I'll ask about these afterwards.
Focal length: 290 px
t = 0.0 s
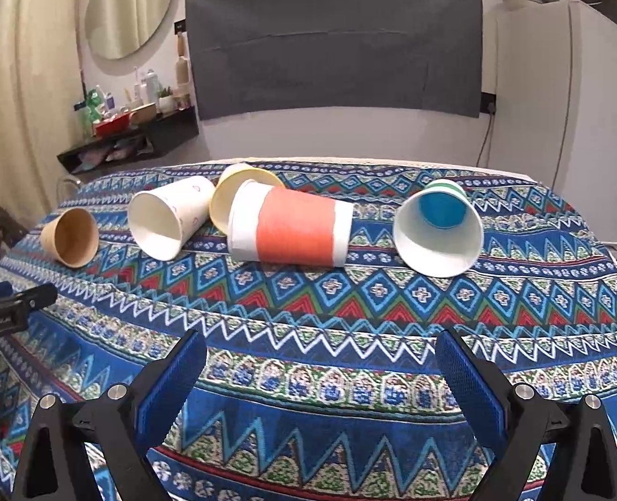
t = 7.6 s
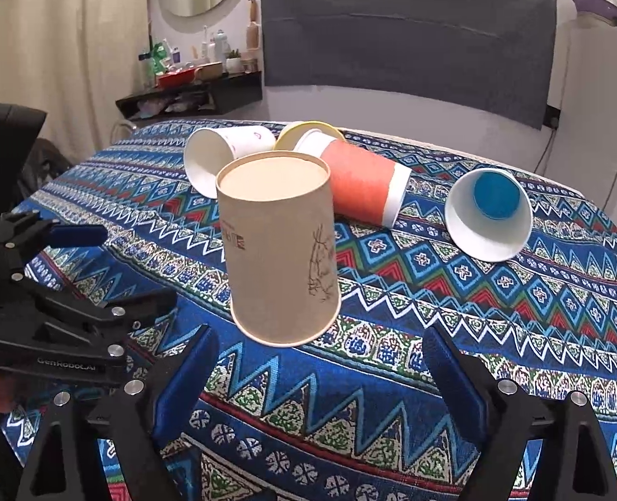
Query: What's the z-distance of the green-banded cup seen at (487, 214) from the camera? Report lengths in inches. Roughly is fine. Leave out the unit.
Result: 10
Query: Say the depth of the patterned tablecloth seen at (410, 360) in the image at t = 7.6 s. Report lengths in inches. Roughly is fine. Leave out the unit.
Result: 6
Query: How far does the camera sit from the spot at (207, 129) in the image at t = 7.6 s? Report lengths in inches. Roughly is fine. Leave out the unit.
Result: 10
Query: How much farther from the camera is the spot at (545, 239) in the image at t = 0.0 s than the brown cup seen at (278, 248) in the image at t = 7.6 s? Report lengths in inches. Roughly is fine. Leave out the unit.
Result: 5
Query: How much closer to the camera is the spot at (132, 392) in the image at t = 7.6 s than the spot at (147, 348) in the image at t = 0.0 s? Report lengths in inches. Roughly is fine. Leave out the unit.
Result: 5
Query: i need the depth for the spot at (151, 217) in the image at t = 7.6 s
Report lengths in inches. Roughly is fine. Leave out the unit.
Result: 10
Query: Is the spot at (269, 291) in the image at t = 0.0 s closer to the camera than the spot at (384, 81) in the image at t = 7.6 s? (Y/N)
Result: Y
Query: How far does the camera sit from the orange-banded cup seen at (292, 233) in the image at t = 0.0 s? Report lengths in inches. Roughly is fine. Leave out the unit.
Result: 8
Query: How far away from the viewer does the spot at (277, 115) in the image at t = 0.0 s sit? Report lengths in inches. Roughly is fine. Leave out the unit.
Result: 41
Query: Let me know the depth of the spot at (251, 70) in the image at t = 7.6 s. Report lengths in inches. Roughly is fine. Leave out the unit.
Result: 41
